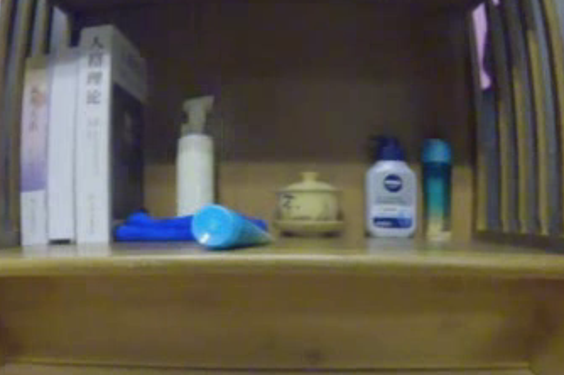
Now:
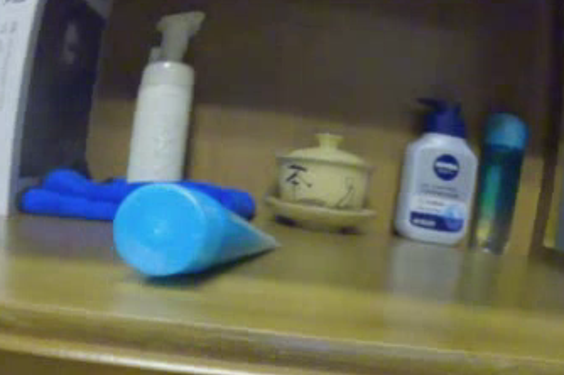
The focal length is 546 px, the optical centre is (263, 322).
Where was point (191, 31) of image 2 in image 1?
[206, 109]
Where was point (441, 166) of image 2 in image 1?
[389, 183]
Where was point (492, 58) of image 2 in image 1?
[421, 93]
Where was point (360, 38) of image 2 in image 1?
[322, 97]
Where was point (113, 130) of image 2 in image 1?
[162, 185]
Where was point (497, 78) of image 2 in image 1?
[427, 108]
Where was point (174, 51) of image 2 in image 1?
[197, 125]
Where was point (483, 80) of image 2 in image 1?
[416, 111]
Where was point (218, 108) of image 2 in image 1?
[231, 163]
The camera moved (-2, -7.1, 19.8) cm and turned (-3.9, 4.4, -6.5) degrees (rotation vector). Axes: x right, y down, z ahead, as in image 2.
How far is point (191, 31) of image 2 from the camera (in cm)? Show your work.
Match in image 1: (206, 109)
Lens distortion: too large to triangulate
Estimated depth ≈ 38.9 cm
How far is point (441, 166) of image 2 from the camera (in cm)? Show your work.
Match in image 1: (389, 183)
Lens distortion: too large to triangulate
Estimated depth ≈ 40.7 cm
